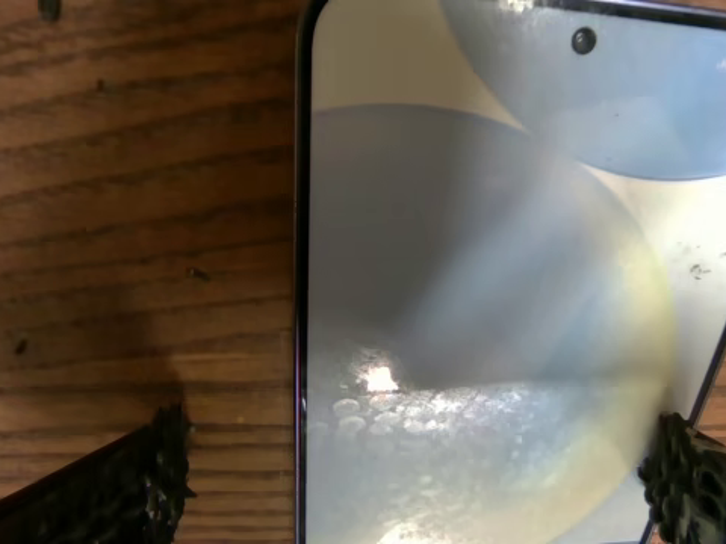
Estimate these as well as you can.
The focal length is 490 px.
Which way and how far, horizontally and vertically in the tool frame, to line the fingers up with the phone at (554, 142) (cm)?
Right: 2.1 cm, then up: 5.6 cm
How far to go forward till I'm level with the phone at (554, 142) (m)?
0.008 m
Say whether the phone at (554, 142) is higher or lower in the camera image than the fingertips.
Higher
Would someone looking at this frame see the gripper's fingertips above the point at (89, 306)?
No
